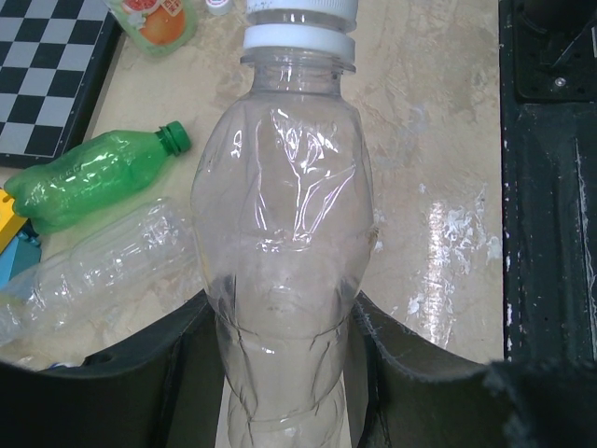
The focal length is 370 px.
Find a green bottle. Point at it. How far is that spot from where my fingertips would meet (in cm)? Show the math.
Where the fingertips would meet: pixel (284, 287), depth ≈ 14.8 cm
Green bottle: pixel (117, 163), depth ≈ 32.6 cm
Forward = object depth − fingertip depth = 32.6 − 14.8 = 17.8 cm
Right of the fingertips ≈ -16.1 cm
Down from the fingertips ≈ -8.1 cm
Total distance = √(forward² + right² + down²) = √(17.8² + (-16.1)² + (-8.1)²) = 25.3 cm
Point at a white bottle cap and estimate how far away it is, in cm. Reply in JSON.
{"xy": [349, 16], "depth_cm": 9.0}
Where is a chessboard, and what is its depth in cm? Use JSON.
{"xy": [57, 42], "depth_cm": 41.5}
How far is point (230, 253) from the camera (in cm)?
9.0
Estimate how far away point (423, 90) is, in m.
0.369
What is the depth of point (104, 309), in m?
0.330
